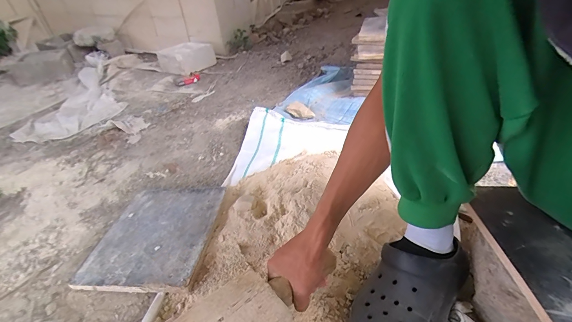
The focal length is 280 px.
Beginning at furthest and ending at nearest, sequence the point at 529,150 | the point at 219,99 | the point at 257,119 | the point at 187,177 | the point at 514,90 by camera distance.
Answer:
the point at 219,99 → the point at 257,119 → the point at 187,177 → the point at 529,150 → the point at 514,90

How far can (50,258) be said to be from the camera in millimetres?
558

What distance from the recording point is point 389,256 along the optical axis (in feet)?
1.460

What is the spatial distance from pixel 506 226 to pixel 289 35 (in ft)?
5.116

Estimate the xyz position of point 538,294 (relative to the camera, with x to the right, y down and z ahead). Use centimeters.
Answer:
(29.9, 15.8, 32.8)

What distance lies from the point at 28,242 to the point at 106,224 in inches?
5.76

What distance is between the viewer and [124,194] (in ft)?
2.306

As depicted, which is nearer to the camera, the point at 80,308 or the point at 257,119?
the point at 80,308

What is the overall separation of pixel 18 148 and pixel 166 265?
70.3 cm

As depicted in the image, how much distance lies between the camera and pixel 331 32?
168.3cm

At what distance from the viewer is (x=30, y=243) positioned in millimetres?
583

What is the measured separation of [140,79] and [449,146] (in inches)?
55.33

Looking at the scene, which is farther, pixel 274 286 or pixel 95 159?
pixel 95 159

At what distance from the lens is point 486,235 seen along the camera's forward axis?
410 mm

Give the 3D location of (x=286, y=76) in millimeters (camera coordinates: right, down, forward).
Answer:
(3, -367, 1203)

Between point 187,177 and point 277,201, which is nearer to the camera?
point 277,201

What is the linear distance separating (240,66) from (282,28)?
1.985 ft

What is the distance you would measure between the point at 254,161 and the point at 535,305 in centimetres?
59.7

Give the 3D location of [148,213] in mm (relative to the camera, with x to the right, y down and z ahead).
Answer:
(-308, 116, 619)

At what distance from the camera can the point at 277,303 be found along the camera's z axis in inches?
14.33

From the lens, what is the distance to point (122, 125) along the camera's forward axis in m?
0.920

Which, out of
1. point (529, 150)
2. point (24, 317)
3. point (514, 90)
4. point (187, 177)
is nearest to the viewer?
point (514, 90)

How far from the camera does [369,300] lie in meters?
0.409
